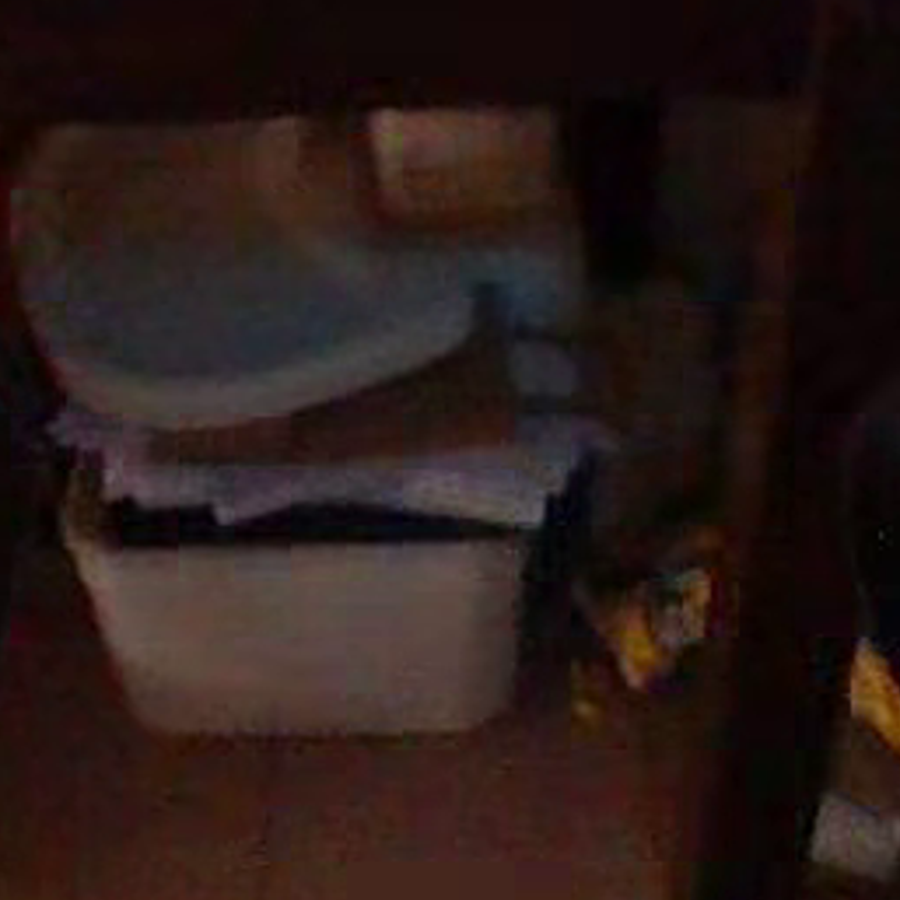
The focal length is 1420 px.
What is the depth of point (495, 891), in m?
0.93
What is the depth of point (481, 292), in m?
0.98
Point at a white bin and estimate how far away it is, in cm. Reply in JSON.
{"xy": [243, 639], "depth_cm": 97.1}
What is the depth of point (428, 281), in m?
0.97
